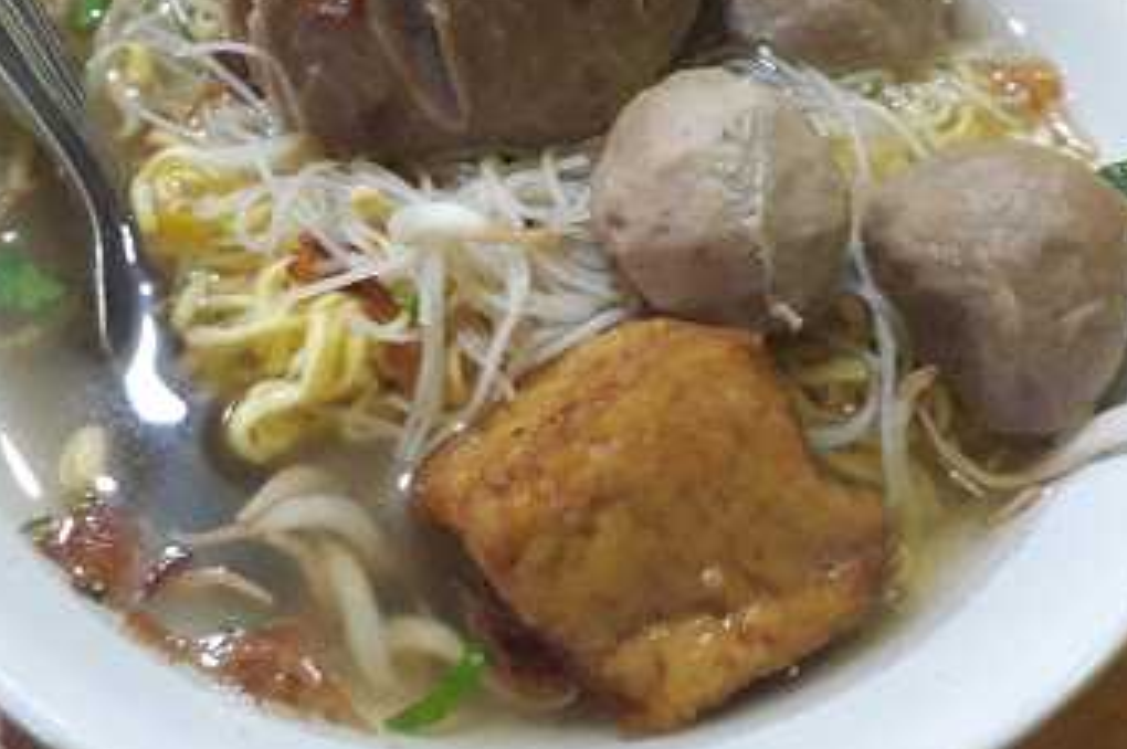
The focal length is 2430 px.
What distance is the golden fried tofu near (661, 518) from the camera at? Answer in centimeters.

27 cm.

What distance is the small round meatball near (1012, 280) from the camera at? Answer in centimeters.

27 cm.

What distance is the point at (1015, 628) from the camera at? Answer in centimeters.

26 cm.

